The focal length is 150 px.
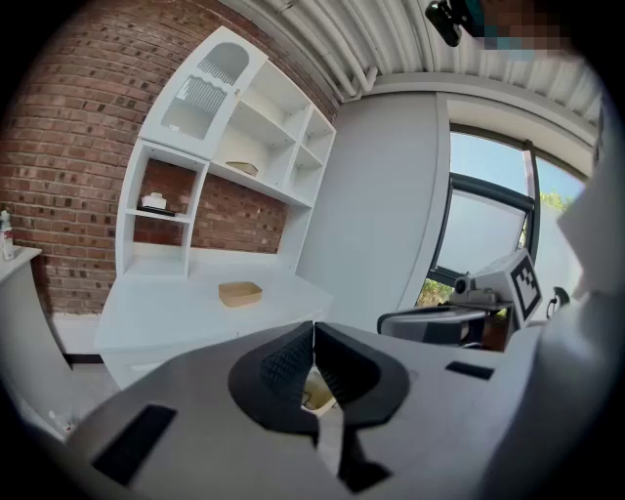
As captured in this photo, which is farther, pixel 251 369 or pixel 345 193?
pixel 345 193

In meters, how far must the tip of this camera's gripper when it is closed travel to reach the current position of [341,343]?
0.04

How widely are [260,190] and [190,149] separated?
518 millimetres

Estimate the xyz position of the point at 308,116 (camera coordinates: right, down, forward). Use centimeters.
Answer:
(-2.2, -84.7, 76.0)

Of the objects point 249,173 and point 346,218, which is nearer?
point 249,173

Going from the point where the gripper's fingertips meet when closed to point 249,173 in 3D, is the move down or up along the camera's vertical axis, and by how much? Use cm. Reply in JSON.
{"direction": "up", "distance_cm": 43.5}

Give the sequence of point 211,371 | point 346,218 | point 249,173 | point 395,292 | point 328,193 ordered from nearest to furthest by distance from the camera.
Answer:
point 211,371 → point 249,173 → point 395,292 → point 346,218 → point 328,193

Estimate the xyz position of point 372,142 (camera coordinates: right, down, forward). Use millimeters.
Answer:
(568, -997, 1146)

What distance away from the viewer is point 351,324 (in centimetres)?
110.9

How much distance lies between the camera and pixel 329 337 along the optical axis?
0.08m

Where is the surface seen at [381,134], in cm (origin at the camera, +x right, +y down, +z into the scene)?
(64.9, -106.8, 109.8)

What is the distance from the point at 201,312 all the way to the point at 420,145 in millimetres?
1710

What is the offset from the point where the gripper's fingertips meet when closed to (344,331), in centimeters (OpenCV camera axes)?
(1.3, 0.0, -2.4)

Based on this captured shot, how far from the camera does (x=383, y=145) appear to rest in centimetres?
108.4

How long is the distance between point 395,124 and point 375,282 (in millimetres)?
1439

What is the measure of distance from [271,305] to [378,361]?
2.013 ft

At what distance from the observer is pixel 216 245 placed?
89.4 cm

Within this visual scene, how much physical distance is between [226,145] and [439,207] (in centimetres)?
142.0

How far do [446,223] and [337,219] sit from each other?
950 millimetres

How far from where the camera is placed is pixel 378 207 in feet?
3.57

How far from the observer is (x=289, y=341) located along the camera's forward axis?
0.232 feet

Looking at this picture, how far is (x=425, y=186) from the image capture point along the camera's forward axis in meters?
0.88

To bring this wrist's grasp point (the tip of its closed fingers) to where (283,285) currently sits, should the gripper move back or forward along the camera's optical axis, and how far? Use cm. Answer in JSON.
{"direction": "forward", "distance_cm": 73.1}

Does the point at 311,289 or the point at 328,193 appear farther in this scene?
the point at 328,193

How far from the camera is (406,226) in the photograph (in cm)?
95.4

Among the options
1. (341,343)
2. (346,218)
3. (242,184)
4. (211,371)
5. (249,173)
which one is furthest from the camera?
(346,218)

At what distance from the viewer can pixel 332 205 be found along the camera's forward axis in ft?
4.39
